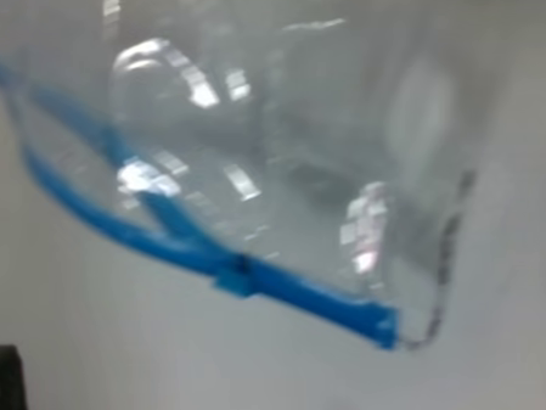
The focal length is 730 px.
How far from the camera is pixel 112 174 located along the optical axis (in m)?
0.307

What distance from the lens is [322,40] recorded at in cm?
20.6

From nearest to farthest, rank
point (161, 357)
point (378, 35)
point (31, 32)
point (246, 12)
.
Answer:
point (378, 35), point (246, 12), point (161, 357), point (31, 32)

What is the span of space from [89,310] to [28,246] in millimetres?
76

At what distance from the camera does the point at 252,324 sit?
235mm

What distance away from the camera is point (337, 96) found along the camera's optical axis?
201 millimetres

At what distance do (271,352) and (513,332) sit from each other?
8.8cm

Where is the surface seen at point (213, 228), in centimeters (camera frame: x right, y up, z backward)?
(-2.0, -0.8, -25.1)

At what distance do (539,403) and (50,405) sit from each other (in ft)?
0.904

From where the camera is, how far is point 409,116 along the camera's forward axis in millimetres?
181

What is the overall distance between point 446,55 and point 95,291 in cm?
20.7

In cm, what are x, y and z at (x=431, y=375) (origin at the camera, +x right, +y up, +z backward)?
(3.8, -4.1, -17.7)

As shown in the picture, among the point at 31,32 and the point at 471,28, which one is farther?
the point at 31,32

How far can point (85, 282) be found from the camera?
333mm

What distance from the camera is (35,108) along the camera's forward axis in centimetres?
37.3

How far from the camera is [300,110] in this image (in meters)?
0.214

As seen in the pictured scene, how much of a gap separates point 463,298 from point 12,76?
1.003 ft

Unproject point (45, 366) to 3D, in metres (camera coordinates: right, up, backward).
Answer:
(-0.114, -0.081, -0.370)

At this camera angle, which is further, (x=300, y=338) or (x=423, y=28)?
(x=300, y=338)

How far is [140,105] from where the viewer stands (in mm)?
288

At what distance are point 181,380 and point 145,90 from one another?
111mm

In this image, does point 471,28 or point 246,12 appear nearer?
point 471,28

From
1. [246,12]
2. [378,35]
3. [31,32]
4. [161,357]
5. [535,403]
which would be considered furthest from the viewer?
[31,32]
